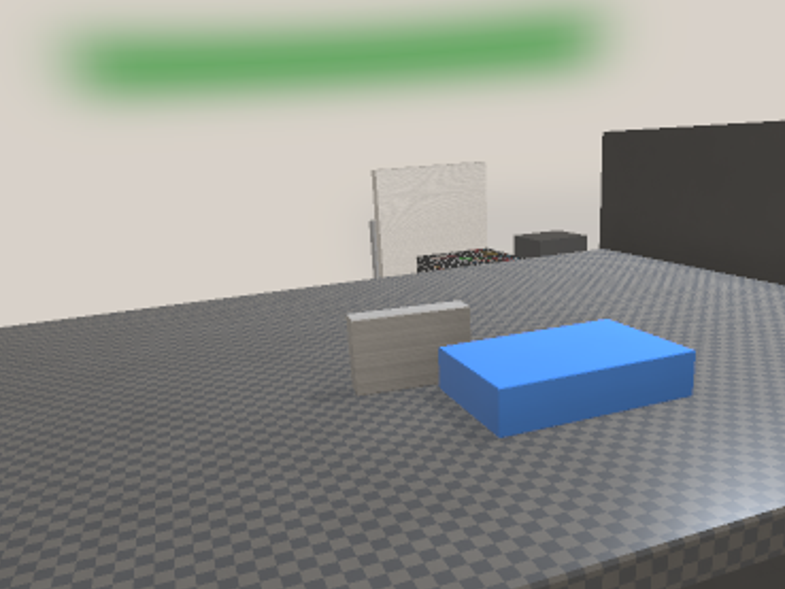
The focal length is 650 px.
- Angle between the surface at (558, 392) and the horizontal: 90 degrees
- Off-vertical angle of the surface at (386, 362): 0 degrees
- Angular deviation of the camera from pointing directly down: 77 degrees
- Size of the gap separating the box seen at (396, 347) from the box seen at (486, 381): 8mm
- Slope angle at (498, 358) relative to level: 0 degrees
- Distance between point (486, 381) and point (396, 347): 103mm
